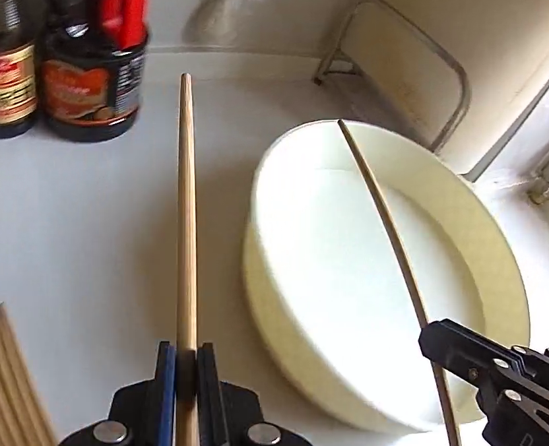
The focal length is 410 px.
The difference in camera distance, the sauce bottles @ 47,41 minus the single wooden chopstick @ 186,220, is 14 cm.
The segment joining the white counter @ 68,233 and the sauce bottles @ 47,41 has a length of 17 cm.
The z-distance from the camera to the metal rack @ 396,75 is 47 cm.
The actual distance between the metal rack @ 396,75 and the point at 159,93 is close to 29 cm.
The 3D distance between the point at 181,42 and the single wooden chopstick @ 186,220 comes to 37 cm.
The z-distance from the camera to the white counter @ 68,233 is 29 cm.
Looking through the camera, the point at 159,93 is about 44 cm away.
